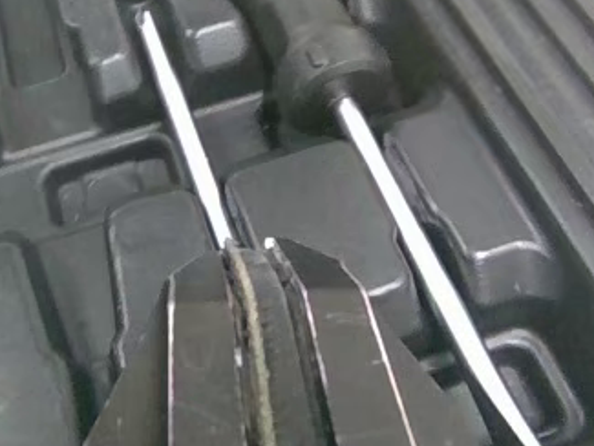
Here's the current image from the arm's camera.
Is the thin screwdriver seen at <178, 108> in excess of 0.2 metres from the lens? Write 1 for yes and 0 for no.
0
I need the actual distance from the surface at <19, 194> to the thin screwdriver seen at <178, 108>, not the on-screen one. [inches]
1.3 inches
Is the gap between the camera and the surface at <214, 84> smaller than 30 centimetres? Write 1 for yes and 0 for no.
1
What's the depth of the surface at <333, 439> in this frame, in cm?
6.4 centimetres
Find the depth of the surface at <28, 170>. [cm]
12.7 centimetres
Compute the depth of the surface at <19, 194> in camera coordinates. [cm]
12.5 centimetres
